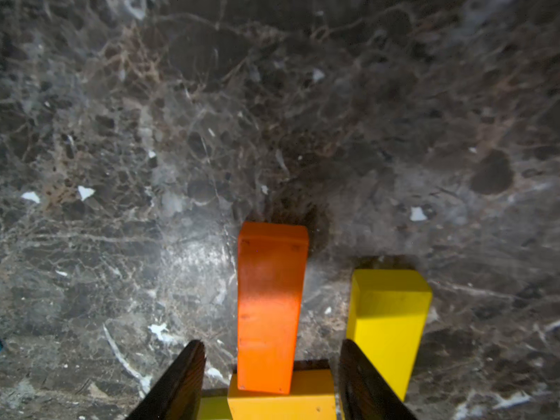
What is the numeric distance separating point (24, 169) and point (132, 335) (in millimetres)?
97

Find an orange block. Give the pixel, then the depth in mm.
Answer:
(269, 306), 106 mm

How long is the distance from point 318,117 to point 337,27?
0.089 ft

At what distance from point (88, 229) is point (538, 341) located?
0.236 m

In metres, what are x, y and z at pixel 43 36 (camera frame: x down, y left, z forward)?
(-0.060, 0.087, 0.084)

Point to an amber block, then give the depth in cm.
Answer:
(281, 403), 12.9 cm

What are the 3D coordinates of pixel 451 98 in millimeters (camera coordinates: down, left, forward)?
(-38, -62, 89)

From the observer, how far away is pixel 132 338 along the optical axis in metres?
0.136

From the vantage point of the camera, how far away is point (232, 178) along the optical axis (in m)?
0.101

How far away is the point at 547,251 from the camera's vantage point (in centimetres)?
11.0

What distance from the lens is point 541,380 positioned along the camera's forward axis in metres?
0.138

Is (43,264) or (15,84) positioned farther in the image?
(43,264)

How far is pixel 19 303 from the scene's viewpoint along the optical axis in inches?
5.07

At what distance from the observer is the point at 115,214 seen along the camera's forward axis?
10.8 cm

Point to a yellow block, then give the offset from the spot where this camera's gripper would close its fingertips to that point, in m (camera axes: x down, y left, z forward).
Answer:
(387, 320), offset (-0.006, -0.052, 0.013)

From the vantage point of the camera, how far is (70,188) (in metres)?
0.104

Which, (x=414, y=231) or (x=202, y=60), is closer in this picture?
(x=202, y=60)

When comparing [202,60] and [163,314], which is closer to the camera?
[202,60]

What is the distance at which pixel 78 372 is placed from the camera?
0.148m

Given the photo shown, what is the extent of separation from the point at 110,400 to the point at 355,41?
0.796 feet
